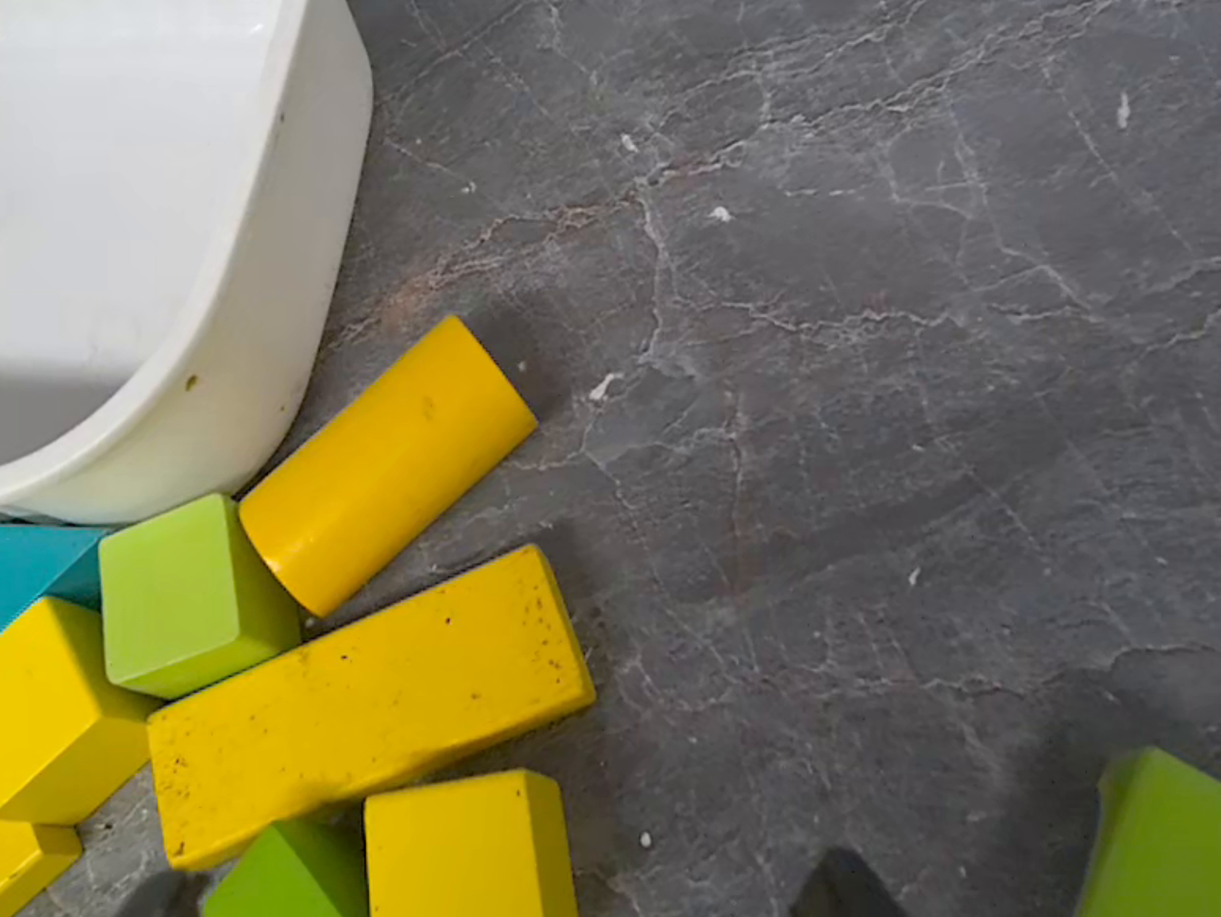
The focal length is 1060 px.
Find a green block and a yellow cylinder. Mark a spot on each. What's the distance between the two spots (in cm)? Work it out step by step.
Green block: at (201, 611), depth ≈ 21.5 cm
Yellow cylinder: at (347, 501), depth ≈ 21.9 cm
Difference across the image ≈ 3.6 cm
Depth difference = 21.9 - 21.5 = 0.4 cm
Distance = √(difference across the image² + depth difference²) = √(3.6² + 0.4²) = 3.6 cm
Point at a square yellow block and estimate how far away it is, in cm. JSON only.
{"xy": [464, 842], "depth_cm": 18.2}
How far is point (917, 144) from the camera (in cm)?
24.0
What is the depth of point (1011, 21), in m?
0.244
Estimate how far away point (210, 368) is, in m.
0.212
